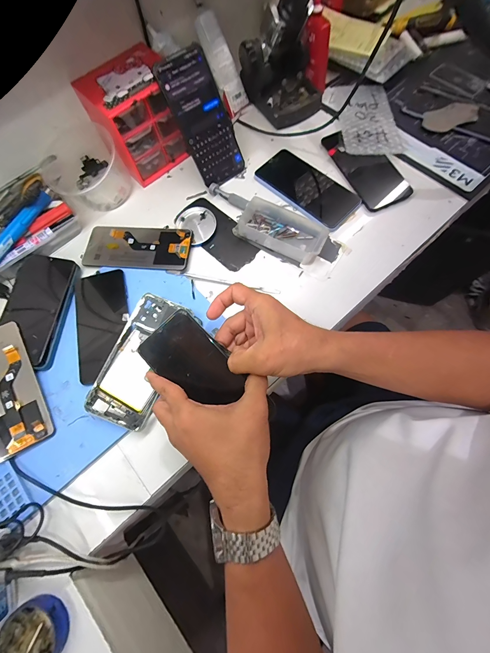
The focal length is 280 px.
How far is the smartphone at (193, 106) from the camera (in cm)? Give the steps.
Edge pixels: (174, 54), (230, 179)
True size across the line of sight ≈ 21.0 cm
Size in the image = √((230 - 174)² + (179 - 54)²) = 137 px
Depth = focal length × true size / size in the image = 280 × 21.0 / 137 = 42.9 cm
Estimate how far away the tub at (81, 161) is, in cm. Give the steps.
Edge pixels: (68, 128), (110, 211)
True size across the line of sight ≈ 15.1 cm
Size in the image = √((110 - 68)² + (211 - 128)²) = 93 px
Depth = focal length × true size / size in the image = 280 × 15.1 / 93 = 45.5 cm
